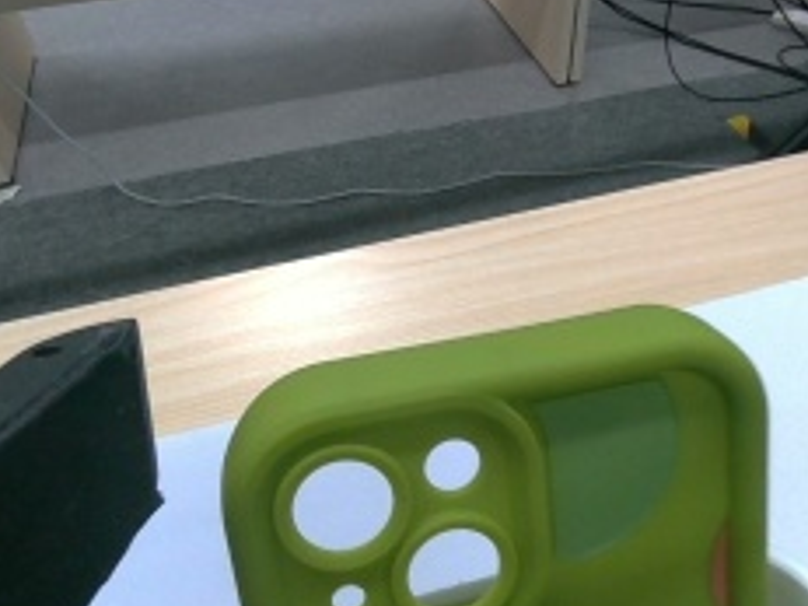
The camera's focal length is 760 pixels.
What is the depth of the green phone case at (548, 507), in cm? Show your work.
True size: about 7.4 cm
Edge pixels: (225, 507), (764, 507)
Apparent size = 764 - 225 = 539 px
Depth = focal length * true size / apparent size = 760 * 7.4 / 539 = 10.4 cm
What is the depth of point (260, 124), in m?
1.641
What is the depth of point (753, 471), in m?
0.106
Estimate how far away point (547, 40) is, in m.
1.694
